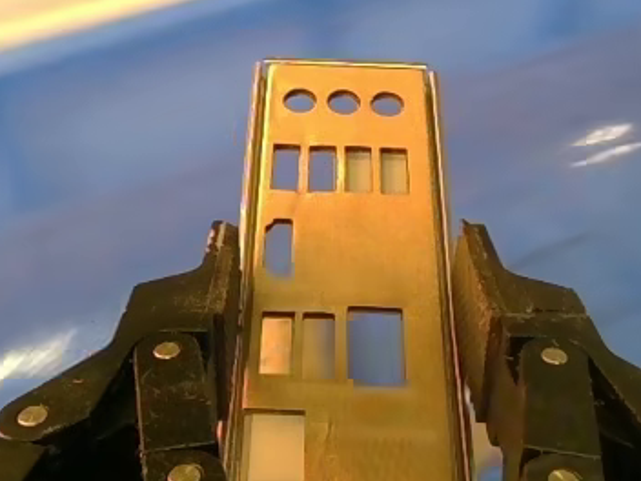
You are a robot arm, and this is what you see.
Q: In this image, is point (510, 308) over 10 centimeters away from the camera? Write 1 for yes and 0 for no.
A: 1
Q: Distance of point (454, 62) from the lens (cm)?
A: 39.3 centimeters.
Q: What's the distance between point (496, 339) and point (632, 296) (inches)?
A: 7.7 inches.
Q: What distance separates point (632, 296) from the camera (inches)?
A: 12.1 inches.
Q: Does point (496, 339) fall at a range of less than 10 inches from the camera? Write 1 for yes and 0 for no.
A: 1
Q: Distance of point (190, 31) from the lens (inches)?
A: 12.4 inches.
